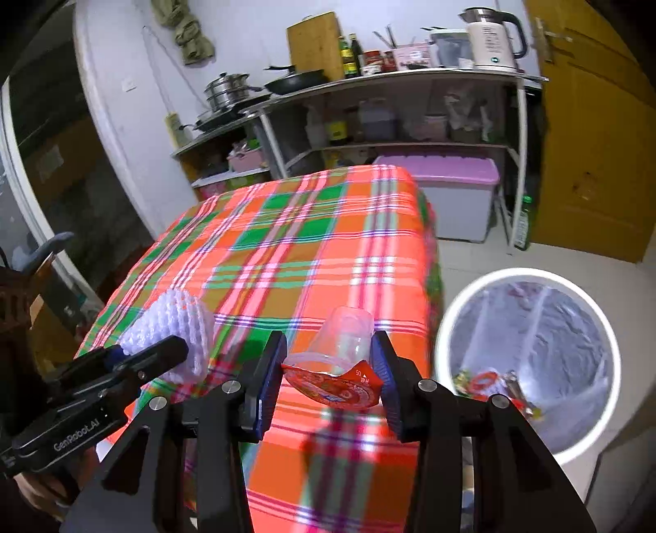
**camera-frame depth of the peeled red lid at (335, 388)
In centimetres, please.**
9.9

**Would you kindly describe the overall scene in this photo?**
A black gripper holds a clear plastic cup with a red film lid above a table covered in a bright plaid cloth, where a piece of bubble wrap also lies. A lined waste bin stands to the right of the table. Behind it is a shelf holding cookware, a kettle and other kitchen items, next to a door.

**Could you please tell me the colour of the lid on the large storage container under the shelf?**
The lid is light purple.

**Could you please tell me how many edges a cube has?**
12 edges

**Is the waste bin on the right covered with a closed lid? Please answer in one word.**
No

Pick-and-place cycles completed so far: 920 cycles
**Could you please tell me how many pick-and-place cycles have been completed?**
920 cycles

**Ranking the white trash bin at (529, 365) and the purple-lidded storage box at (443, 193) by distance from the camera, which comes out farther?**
purple-lidded storage box

